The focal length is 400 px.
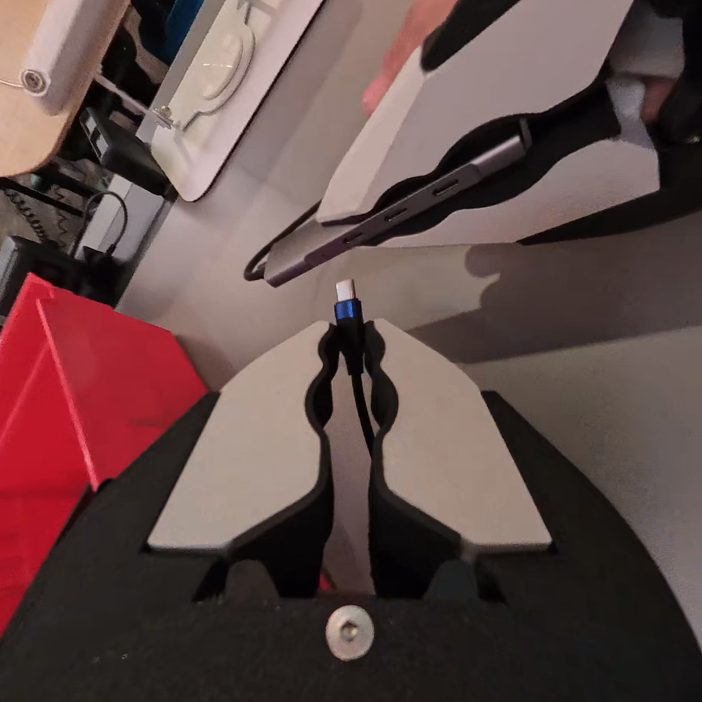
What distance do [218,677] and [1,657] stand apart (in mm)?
30

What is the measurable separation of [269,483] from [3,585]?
35.4cm

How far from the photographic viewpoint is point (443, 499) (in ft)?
0.226

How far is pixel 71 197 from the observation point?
2.387m

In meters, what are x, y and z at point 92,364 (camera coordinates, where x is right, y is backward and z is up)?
(-0.145, -0.226, -0.008)

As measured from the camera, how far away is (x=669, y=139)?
103mm

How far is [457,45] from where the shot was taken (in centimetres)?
9.0

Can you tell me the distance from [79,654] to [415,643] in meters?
0.042

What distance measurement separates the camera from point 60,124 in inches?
10.36

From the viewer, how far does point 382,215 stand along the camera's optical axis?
0.434 feet

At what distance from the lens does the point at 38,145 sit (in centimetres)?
26.6

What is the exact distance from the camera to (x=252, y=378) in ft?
0.326

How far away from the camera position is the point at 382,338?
0.114m

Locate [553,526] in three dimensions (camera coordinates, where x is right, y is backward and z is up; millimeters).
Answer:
(33, -64, -29)

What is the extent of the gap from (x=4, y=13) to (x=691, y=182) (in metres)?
0.357

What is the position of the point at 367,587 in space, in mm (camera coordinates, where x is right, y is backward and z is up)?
(8, -193, -116)

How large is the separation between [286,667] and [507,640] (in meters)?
0.027

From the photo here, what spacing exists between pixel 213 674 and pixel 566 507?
0.191ft
